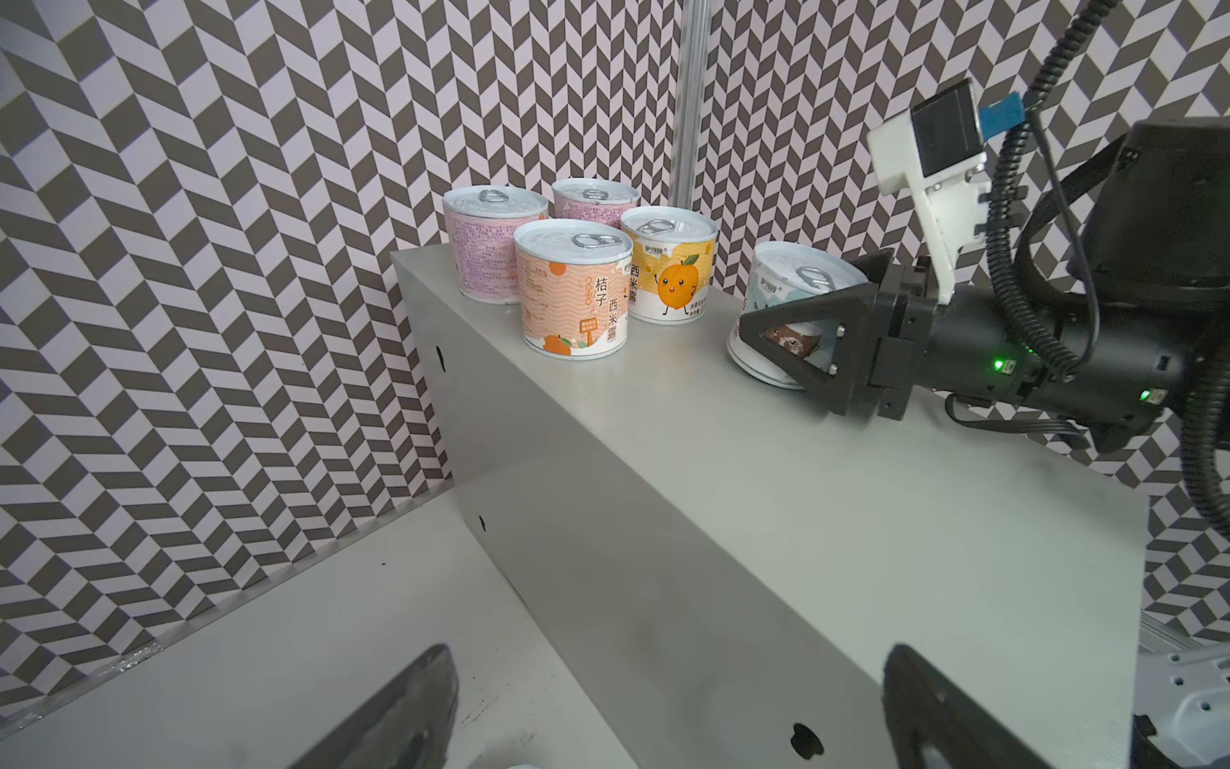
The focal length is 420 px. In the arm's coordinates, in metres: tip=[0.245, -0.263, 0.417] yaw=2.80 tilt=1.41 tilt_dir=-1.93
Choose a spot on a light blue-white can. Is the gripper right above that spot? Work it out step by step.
Light blue-white can: at (779, 299)
Spot straight below the gripper: (648, 767)
Offset right in the picture ≈ 0.073 m
Offset up in the picture ≈ 0.198 m
Picture right, in the arm's axes = (cos(yaw), sin(yaw)) = (cos(2.80), sin(2.80)) = (-0.942, 0.335)
Picture up, in the arm's axes = (-sin(yaw), cos(yaw)) = (-0.335, -0.942)
Move = offset right × picture right + offset up × picture up = 0.073 × (-0.942, 0.335) + 0.198 × (-0.335, -0.942) = (-0.135, -0.162) m
Target = tip + move = (0.245, -0.263) + (-0.135, -0.162) = (0.110, -0.425) m
Distance to move = √((-0.135)² + (-0.162)²) = 0.211 m
Lined up (within 0.02 m)? 0.211 ≥ 0.02, so no
